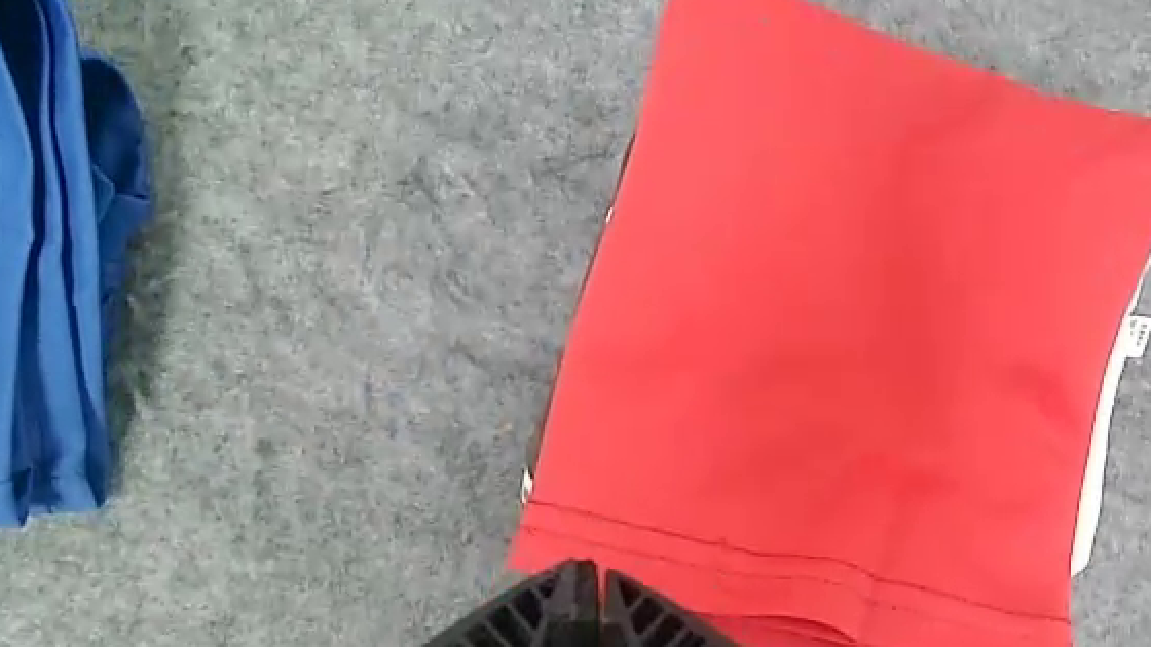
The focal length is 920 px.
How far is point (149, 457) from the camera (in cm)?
27.4
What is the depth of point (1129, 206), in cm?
24.2
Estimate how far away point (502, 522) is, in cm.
29.4
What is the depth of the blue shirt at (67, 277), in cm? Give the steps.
Real size ≈ 13.3 cm
Edges: (67, 13), (67, 510)
Size in pixels = 510 - 13 = 497 px
Depth = focal length * real size / size in pixels = 920 * 13.3 / 497 = 24.6 cm
